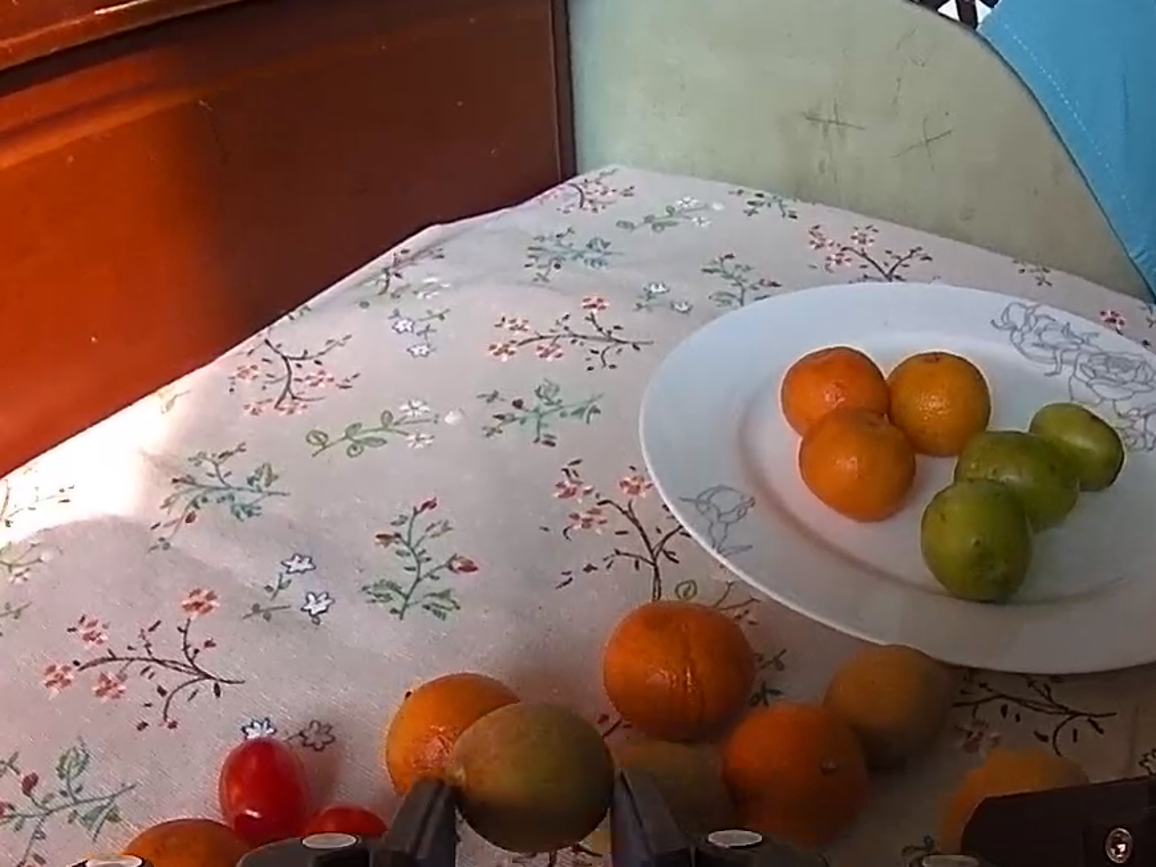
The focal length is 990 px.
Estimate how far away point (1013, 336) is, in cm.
33.4
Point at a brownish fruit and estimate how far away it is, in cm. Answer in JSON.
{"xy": [527, 765], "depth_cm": 15.3}
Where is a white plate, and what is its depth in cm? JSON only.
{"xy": [1154, 560], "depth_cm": 24.1}
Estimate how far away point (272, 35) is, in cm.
34.8
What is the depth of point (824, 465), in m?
0.260
